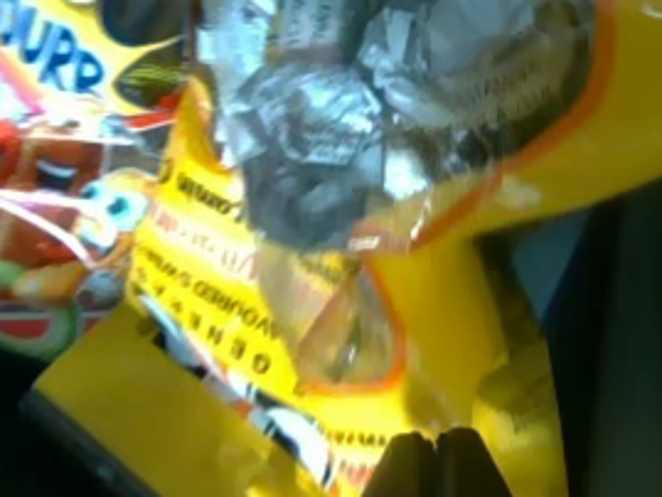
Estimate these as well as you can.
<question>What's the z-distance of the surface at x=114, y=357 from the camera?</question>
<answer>approx. 16.3 cm</answer>
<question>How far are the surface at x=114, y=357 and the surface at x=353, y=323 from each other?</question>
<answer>approx. 7.5 cm</answer>
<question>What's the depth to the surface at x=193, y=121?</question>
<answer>approx. 12.5 cm</answer>
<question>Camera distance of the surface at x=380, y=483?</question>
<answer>approx. 8.1 cm</answer>
